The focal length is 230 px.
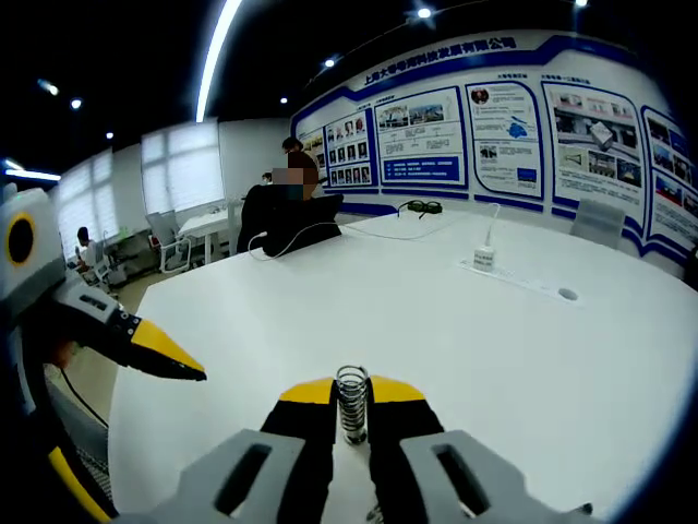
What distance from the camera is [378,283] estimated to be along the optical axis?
1.188 feet

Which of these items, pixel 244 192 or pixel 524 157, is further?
pixel 244 192

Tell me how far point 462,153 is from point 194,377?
2.37 meters

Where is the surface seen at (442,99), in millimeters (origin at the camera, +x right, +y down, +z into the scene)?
(887, -1692, 1690)

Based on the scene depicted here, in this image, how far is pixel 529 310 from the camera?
9.43 inches

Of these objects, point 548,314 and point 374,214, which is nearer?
point 548,314

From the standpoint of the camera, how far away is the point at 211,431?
0.412 feet

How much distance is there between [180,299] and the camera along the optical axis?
0.35 m

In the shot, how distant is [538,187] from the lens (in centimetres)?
135.2

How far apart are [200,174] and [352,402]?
4.69 meters

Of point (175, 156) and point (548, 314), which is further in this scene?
point (175, 156)

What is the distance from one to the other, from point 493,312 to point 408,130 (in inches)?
100.13

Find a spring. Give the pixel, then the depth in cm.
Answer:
(349, 403), 10.7 cm

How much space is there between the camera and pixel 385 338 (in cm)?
23.6

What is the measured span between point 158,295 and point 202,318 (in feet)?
0.73

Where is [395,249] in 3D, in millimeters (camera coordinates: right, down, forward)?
(96, -47, 512)

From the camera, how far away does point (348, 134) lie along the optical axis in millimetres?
2903

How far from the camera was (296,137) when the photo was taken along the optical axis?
4.01m
